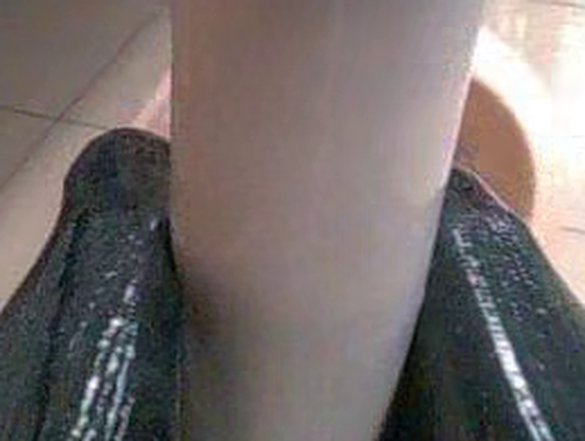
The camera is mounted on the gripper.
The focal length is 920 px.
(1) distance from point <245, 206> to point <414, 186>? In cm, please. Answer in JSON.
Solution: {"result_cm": 1.1}
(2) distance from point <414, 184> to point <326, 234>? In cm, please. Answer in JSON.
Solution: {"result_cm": 0.7}
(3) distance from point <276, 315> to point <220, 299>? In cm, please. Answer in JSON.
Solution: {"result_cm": 0.4}
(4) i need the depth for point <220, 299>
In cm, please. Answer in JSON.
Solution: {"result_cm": 6.9}
